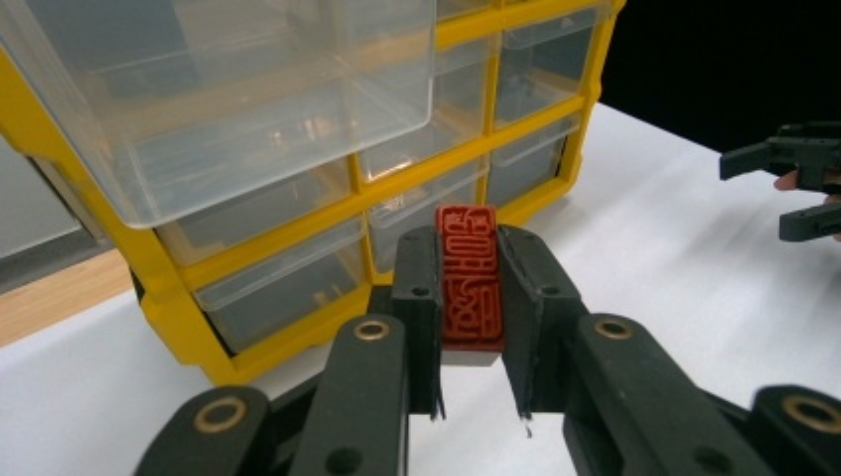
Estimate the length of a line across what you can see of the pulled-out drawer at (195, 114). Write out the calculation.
Real size ≈ 11.6 cm
Edges: (50, 114), (431, 114)
Size in the image = 431 − 50 = 381 px
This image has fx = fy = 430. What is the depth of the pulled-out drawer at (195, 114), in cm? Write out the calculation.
Distance = focal length × real size ÷ size in the image = 430 × 11.6 ÷ 381 = 13.1 cm
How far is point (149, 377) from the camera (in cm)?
32.7
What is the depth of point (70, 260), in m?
1.28
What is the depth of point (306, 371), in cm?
32.9
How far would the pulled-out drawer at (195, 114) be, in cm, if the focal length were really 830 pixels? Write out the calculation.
Distance = focal length × real size ÷ size in the image = 830 × 11.6 ÷ 381 = 25.3 cm
